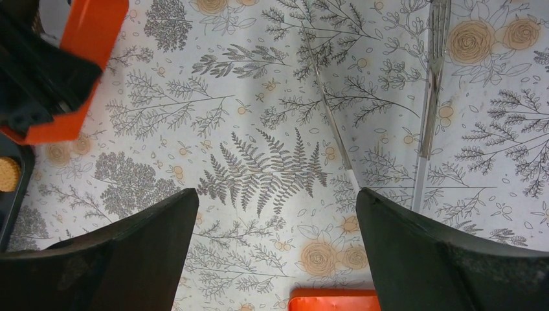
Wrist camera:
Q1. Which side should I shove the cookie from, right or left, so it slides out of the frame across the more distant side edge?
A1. left

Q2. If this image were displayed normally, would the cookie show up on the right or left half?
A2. left

